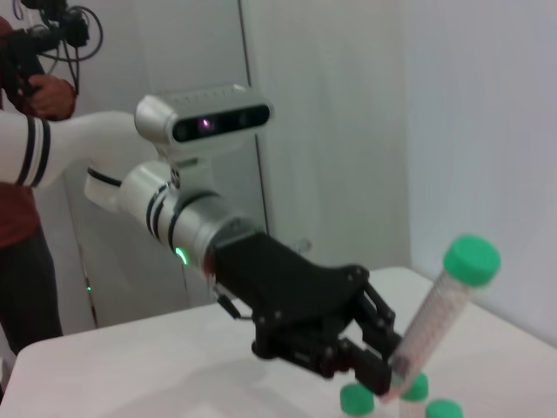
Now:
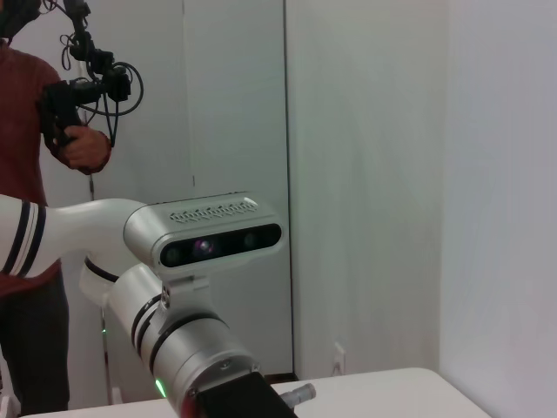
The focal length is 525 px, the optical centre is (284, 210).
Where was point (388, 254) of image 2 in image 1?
[358, 179]
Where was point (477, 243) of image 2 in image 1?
[438, 143]
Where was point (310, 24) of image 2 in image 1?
out of view
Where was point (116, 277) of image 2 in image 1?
[119, 182]
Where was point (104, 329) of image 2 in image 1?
[88, 287]
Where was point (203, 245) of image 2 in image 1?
[205, 123]
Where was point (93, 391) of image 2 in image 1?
hidden
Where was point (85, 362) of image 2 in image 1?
[74, 318]
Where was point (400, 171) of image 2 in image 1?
[364, 96]
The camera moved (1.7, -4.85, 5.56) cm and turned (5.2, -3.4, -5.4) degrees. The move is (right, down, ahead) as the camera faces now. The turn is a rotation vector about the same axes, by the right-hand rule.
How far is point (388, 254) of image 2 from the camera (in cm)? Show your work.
Same point in image 1: (358, 179)
Lens distortion: small
Without the rotation = (358, 179) rotated by (-5.2, 3.4, 5.4) degrees = (390, 235)
Parallax in y = 235 - 254 = -19 px
Pixels from centre = 235 - 210 = 25 px
Depth = (focal length * move down - pixels from centre * move ahead) / parallax = (525 * (-4.85) - 25 * 5.56) / (-19) = (-2546.25 - 139) / (-19) = -2685.25 / (-19) = 141.3 cm
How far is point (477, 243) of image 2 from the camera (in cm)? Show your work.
Same point in image 1: (438, 143)
Lens distortion: small
Without the rotation = (438, 143) rotated by (-5.2, 3.4, 5.4) degrees = (475, 207)
Parallax in y = 207 - 243 = -36 px
Pixels from centre = 207 - 210 = -3 px
Depth = (focal length * move down - pixels from centre * move ahead) / parallax = (525 * (-4.85) - (-3) * 5.56) / (-36) = (-2546.25 - (-16.68)) / (-36) = -2529.57 / (-36) = 70.3 cm
